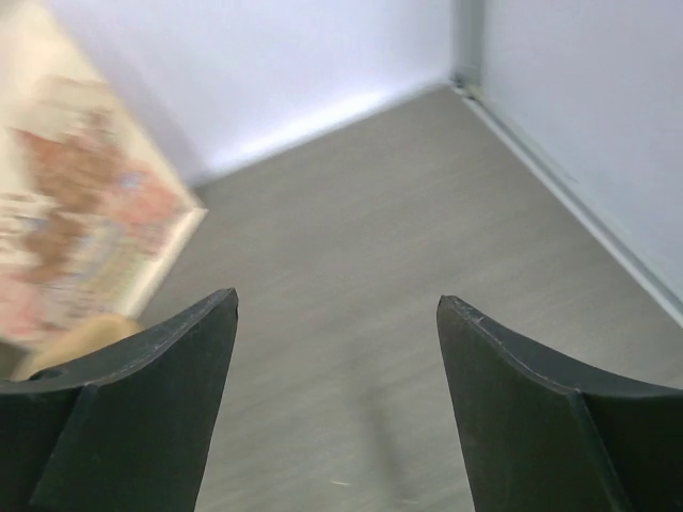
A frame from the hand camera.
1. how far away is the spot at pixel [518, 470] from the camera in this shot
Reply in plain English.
Depth: 3.3 inches.
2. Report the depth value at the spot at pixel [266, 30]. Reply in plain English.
18.0 inches, roughly.
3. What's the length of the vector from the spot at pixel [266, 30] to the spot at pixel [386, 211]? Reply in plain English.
About 9.5 inches apart.
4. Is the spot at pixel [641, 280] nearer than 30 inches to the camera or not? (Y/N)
Y
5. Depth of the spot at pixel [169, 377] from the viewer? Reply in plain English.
3.7 inches.
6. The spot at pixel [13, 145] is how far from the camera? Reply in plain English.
12.1 inches, roughly.
